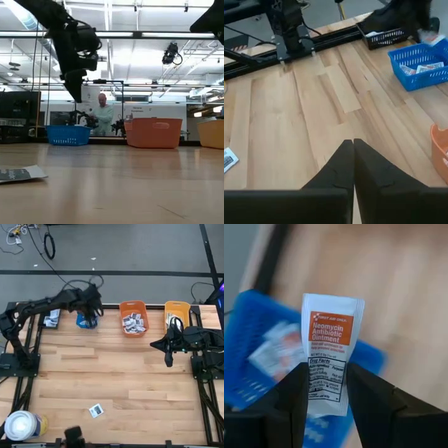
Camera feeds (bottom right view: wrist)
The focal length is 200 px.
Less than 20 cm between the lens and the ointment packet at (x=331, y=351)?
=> Yes.
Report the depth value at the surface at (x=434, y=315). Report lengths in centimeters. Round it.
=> 23 cm.
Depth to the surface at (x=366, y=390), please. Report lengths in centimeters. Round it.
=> 8 cm.
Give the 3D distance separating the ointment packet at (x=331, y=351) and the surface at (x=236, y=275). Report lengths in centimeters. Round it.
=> 127 cm.
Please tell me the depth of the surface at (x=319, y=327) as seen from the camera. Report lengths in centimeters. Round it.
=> 10 cm.
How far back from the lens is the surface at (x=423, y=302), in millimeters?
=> 228 mm.
